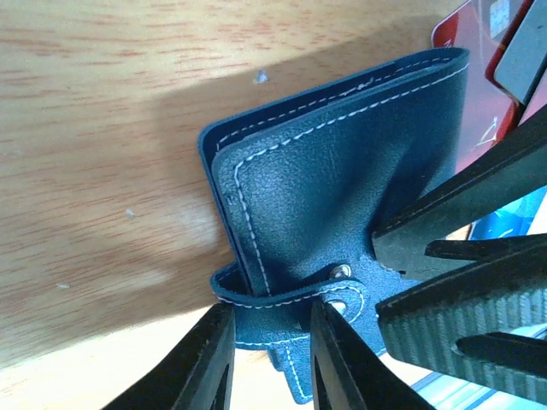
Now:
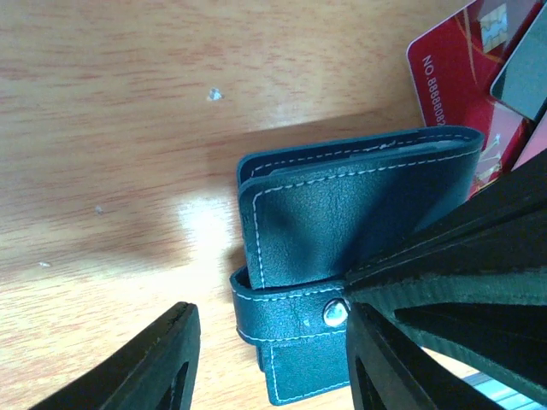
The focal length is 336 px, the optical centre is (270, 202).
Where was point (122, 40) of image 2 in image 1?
[173, 9]
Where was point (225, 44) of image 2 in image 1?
[276, 20]
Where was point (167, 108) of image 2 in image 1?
[214, 90]
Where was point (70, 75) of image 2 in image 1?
[111, 49]
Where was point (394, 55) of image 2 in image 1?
[422, 38]
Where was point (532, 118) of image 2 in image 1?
[522, 101]
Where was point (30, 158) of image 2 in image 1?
[54, 152]
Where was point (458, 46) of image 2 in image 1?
[472, 31]
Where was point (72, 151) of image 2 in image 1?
[105, 142]
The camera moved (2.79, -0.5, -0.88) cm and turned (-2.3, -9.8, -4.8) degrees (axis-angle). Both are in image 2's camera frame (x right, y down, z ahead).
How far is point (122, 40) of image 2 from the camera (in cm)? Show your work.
Same point in image 1: (173, 9)
Lens distortion: small
Without the rotation = (173, 9) rotated by (2.3, 9.8, 4.8) degrees = (248, -8)
Disparity in x = 248 - 122 = 126 px
Pixels from centre = 248 - 270 = -22 px
Depth = (focal length * move right - pixels from centre * move ahead) / disparity = (336 * 2.79 - (-22) * (-0.88)) / 126 = (937.44 - 19.36) / 126 = 918.08 / 126 = 7.3 cm
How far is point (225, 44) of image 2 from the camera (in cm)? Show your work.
Same point in image 1: (276, 20)
Lens distortion: small
Without the rotation = (276, 20) rotated by (2.3, 9.8, 4.8) degrees = (352, 2)
Disparity in x = 352 - 225 = 127 px
Pixels from centre = 352 - 270 = 82 px
Depth = (focal length * move right - pixels from centre * move ahead) / disparity = (336 * 2.79 - 82 * (-0.88)) / 127 = (937.44 - (-72.16)) / 127 = 1009.6 / 127 = 7.9 cm
